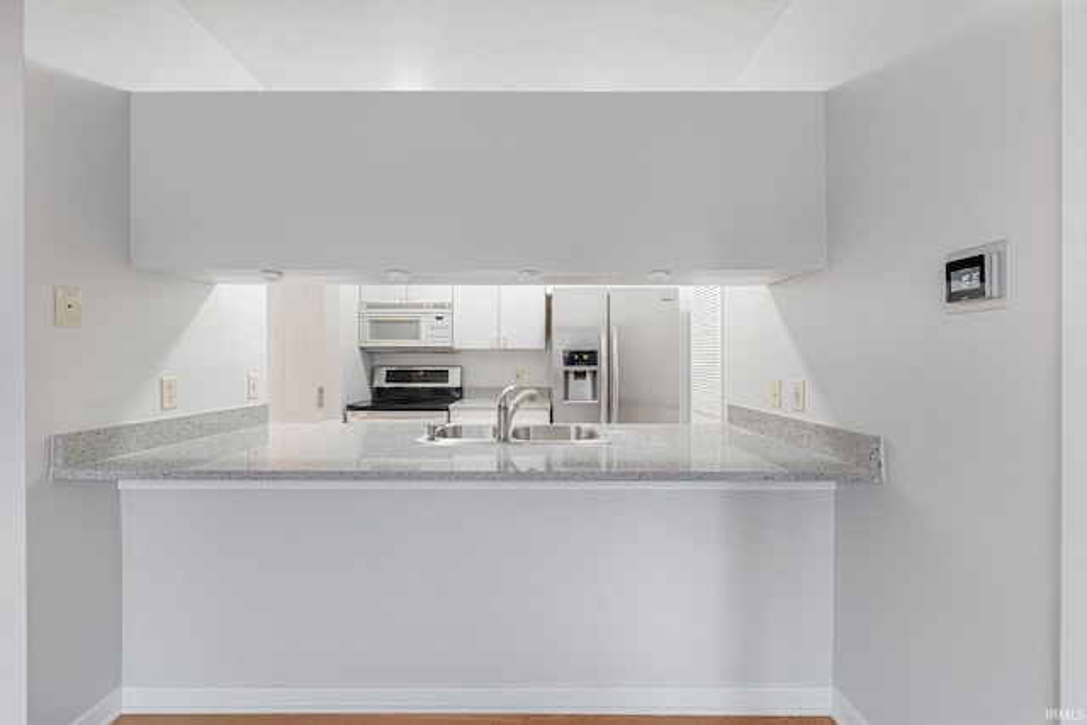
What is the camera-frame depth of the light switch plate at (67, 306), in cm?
175.8
